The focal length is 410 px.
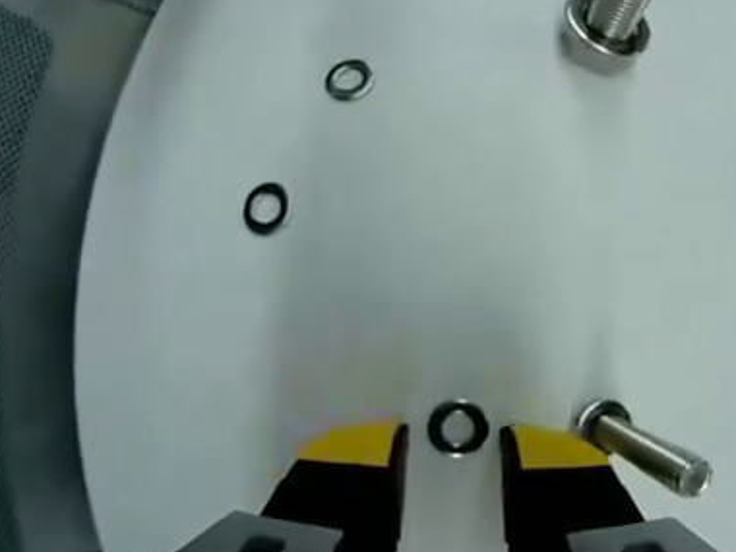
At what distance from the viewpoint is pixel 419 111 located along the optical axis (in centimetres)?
13.9

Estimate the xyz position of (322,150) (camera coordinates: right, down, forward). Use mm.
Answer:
(-17, -45, 143)

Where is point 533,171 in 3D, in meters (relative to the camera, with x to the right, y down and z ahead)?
(0.056, -0.036, 0.129)

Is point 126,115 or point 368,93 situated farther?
point 126,115

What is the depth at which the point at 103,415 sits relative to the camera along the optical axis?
0.487ft

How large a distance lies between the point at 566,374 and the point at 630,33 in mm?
128

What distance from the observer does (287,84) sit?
0.496ft

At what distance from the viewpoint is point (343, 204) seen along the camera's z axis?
139 millimetres

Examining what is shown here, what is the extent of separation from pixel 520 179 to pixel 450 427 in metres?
0.085

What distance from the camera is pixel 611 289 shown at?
0.389 ft

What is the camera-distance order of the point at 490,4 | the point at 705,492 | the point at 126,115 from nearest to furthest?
the point at 705,492 < the point at 490,4 < the point at 126,115

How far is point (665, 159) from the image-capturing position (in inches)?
4.70

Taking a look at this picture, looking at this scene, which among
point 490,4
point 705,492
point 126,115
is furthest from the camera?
point 126,115

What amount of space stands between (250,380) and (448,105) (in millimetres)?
120

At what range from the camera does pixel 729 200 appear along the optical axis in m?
0.112

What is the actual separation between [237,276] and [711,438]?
185mm

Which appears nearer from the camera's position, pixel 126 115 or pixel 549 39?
pixel 549 39

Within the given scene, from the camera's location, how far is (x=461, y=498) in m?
0.119

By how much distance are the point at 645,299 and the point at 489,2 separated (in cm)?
13.6

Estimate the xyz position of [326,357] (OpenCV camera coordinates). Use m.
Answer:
(-0.014, 0.027, 0.133)

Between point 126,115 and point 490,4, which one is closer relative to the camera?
point 490,4

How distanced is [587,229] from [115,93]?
24.1 cm

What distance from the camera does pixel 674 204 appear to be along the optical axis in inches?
4.60
